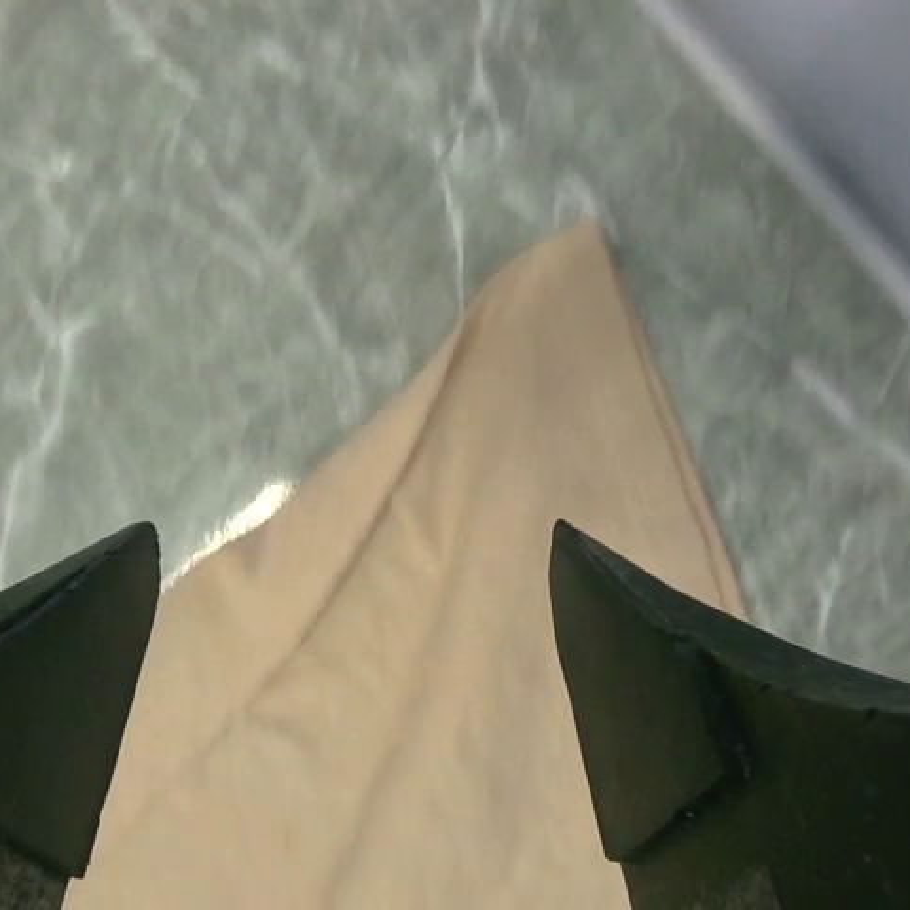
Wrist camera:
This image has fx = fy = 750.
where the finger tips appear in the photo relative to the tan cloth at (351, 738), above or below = above
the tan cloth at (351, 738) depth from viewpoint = 31.3cm
